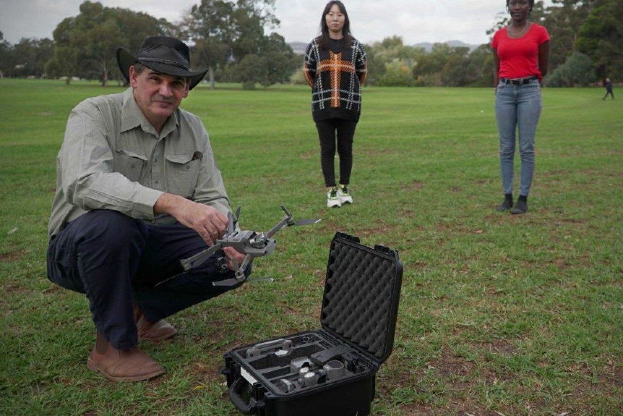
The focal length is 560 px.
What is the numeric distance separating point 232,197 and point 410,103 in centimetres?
3234

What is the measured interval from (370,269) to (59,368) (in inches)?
72.6

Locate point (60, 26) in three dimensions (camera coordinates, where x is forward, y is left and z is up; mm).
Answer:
(77750, 34882, 25109)

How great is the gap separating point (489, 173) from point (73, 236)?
8150 millimetres

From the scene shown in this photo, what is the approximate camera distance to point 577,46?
7612 cm

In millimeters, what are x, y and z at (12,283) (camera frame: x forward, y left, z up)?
(4648, 2479, -624)

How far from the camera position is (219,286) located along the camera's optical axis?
2.90m

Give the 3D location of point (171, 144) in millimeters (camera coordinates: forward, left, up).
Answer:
(3438, 858, 388)

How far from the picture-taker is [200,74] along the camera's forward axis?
3.43 metres

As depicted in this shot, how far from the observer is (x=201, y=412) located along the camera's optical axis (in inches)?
106

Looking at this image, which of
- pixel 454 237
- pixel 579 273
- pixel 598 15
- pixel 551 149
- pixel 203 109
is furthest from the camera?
pixel 598 15

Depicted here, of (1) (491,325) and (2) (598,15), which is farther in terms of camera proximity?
(2) (598,15)

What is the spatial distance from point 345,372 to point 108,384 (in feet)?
4.25

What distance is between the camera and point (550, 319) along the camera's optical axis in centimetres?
370

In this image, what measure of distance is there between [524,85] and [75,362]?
554 centimetres

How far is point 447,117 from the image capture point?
1009 inches

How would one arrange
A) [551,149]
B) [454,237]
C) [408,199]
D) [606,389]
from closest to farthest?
[606,389] < [454,237] < [408,199] < [551,149]

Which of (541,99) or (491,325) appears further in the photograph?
(541,99)

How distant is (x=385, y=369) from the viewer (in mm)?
3145

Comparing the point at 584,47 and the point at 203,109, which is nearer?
the point at 203,109

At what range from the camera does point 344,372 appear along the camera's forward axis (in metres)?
2.66

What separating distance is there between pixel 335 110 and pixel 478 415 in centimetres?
496

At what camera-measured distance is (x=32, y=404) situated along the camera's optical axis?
277cm
